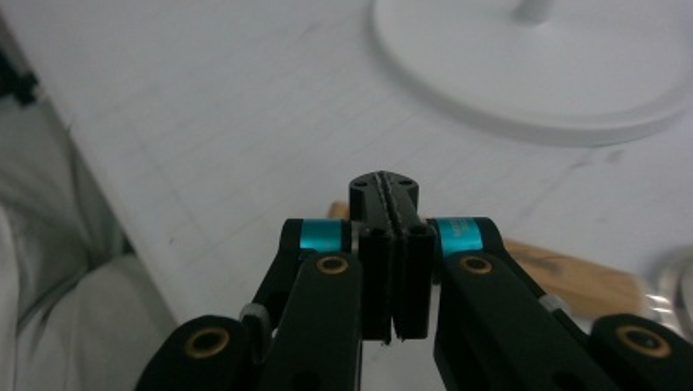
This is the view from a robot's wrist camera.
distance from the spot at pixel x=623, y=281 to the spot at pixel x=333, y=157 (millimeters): 131
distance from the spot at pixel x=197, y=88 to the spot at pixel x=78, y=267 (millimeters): 179
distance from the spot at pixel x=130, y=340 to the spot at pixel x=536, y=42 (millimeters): 311
